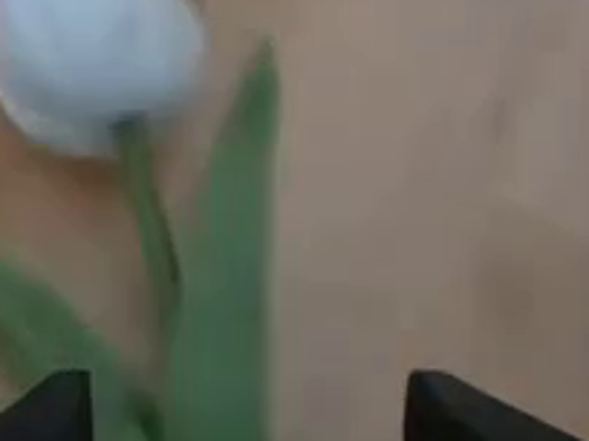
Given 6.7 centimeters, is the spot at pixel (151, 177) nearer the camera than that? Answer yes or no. No.
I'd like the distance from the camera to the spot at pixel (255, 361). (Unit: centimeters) Around 15.1 centimeters.
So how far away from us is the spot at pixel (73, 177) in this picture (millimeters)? It's 158 millimeters away.
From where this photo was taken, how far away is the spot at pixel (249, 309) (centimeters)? The depth is 15.4 centimeters.
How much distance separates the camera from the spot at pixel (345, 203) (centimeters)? Roughly 16.8 centimeters.
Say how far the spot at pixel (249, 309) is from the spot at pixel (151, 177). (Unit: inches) Roughly 1.1 inches in a straight line.
